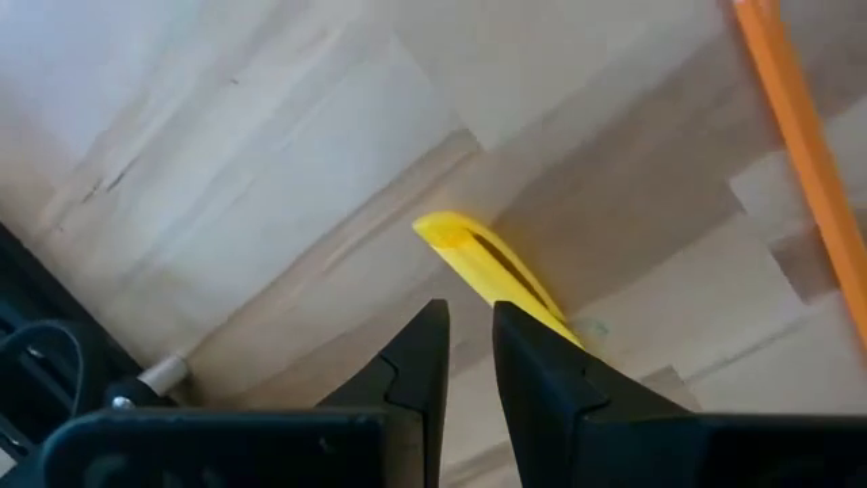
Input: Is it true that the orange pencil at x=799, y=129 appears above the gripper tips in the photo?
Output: Yes.
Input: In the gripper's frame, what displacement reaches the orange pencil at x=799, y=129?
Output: 7.9 centimeters right, 4.6 centimeters up, 1.3 centimeters forward.
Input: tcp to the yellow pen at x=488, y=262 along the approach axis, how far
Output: About 2.6 centimeters.
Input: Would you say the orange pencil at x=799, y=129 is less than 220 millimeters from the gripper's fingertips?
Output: yes
